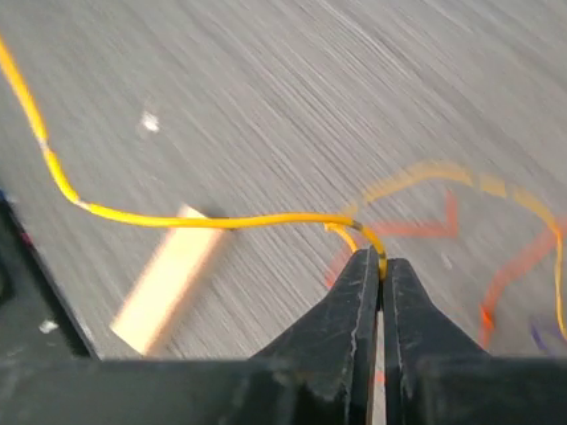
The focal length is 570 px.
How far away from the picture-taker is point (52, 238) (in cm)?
36.9

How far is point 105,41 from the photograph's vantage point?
392mm

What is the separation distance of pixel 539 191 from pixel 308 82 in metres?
0.139

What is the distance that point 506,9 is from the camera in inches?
10.80

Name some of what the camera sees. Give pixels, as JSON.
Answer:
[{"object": "yellow cable", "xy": [184, 219]}]

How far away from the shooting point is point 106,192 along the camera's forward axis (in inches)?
14.16

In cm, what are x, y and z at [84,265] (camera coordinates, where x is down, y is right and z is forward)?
(3.0, -11.1, 35.4)

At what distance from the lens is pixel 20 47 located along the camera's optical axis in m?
0.426

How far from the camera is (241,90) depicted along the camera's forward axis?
335 millimetres

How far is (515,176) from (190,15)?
0.225 m

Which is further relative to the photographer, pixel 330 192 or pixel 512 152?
pixel 330 192

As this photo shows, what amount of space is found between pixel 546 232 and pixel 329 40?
0.521ft

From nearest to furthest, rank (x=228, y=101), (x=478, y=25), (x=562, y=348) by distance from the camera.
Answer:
(x=562, y=348) < (x=478, y=25) < (x=228, y=101)

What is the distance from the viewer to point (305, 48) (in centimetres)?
32.3

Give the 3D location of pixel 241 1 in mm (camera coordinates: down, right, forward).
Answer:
(-126, -24, 351)

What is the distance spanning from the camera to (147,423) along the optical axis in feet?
0.112

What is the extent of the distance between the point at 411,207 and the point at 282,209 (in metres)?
0.069

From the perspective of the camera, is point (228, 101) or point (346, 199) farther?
point (228, 101)
